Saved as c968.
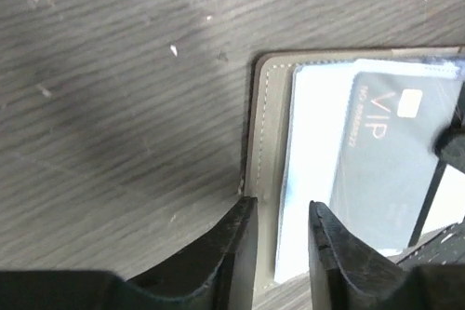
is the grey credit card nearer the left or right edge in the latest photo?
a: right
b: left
a
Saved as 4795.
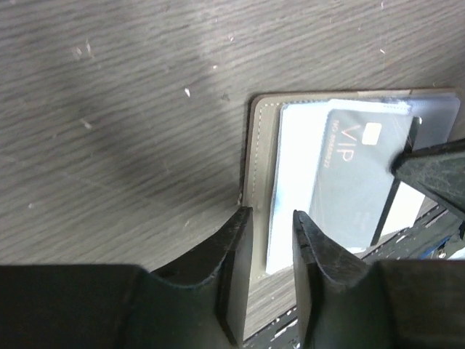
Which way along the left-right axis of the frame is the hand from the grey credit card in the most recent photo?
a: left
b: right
a
